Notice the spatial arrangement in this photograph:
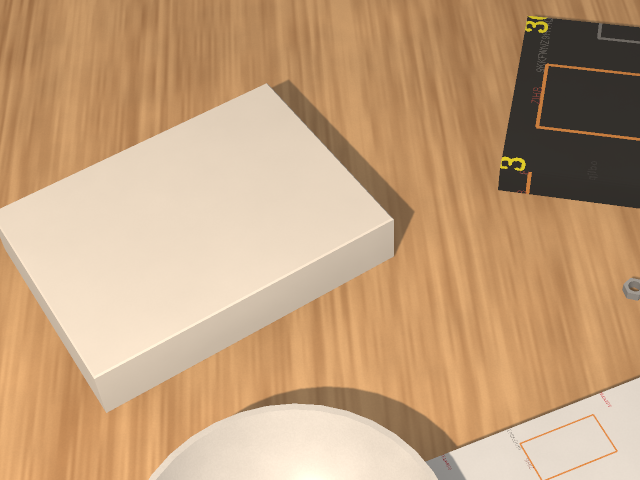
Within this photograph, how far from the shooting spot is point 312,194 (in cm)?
60.6

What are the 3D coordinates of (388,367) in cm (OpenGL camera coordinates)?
(3.3, -6.1, -57.3)

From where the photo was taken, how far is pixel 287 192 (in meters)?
0.608

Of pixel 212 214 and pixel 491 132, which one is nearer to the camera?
pixel 212 214

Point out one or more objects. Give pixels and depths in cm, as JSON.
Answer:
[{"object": "box", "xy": [192, 242], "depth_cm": 59.0}]

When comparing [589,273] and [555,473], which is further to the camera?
[589,273]

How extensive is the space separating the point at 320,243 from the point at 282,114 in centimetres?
9.4

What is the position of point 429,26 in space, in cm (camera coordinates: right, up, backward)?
(6.7, 13.1, -73.2)

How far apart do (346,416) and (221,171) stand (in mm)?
166

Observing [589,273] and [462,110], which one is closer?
[589,273]

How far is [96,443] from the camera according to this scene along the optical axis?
0.555 meters

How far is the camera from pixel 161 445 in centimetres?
55.2

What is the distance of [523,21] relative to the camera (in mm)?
730

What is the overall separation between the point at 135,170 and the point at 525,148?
208 millimetres

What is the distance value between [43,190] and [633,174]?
30.8 cm

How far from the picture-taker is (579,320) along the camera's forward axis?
585 millimetres

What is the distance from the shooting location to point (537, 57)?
2.246 feet

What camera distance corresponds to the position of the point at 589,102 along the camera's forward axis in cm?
65.9
